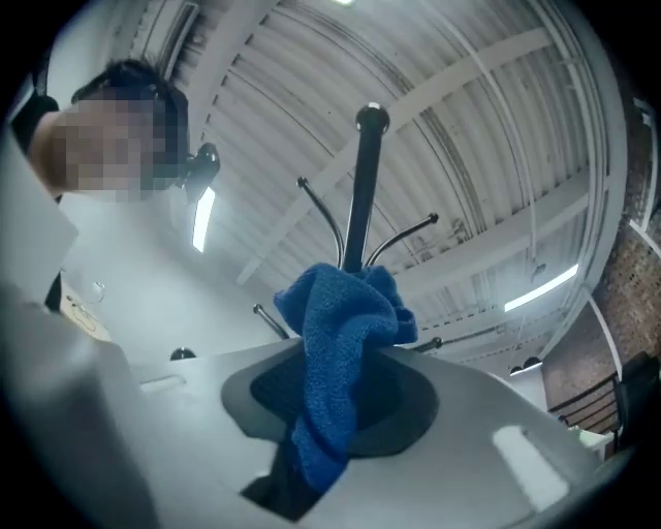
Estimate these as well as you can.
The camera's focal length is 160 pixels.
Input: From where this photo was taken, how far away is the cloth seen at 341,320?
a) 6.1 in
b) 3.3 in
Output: b) 3.3 in
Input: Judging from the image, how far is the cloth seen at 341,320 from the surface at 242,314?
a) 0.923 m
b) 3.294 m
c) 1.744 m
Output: b) 3.294 m
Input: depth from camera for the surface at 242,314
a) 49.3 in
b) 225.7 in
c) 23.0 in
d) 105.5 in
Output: d) 105.5 in
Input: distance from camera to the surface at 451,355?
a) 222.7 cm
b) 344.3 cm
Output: b) 344.3 cm
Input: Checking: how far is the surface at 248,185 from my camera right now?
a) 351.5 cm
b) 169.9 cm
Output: b) 169.9 cm
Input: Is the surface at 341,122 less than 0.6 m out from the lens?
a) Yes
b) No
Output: b) No
